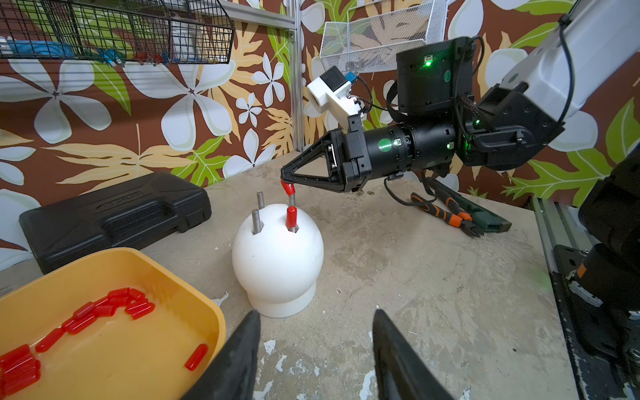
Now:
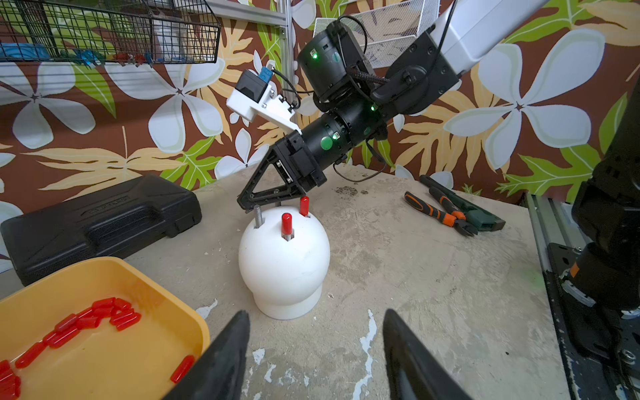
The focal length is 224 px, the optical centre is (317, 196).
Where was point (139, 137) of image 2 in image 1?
[152, 134]
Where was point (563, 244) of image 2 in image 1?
[570, 246]
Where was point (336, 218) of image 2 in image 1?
[343, 217]
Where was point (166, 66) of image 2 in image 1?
[180, 66]
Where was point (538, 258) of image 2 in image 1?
[545, 260]
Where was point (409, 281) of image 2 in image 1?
[416, 279]
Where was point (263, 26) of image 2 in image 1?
[273, 29]
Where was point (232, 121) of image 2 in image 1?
[241, 121]
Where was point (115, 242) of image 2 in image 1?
[129, 235]
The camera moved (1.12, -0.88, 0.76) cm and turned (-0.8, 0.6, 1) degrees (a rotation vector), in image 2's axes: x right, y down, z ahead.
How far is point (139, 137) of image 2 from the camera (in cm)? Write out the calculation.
Match in image 1: (152, 134)
Lens distortion: small
Corrected for the turn = (152, 134) rotated by (0.8, -0.6, -1) degrees = (147, 133)
Disparity in x = 147 - 139 = 8 px, too small to triangulate
Depth: about 49.4 cm
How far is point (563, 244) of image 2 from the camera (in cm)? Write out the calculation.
Match in image 1: (570, 246)
Lens distortion: small
Corrected for the turn = (570, 246) rotated by (0.8, -0.6, -1) degrees = (565, 238)
Disparity in y = 238 - 244 = -6 px, too small to triangulate
Depth: about 40.0 cm
